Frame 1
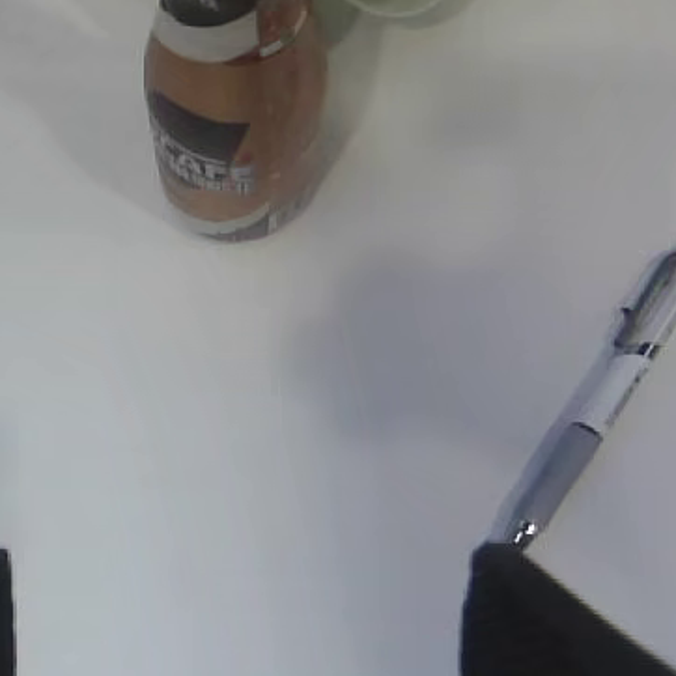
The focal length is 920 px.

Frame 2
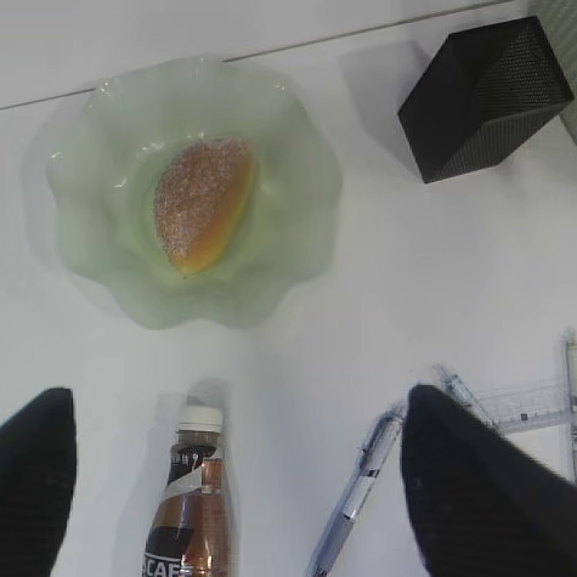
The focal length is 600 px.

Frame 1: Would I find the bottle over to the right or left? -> Left
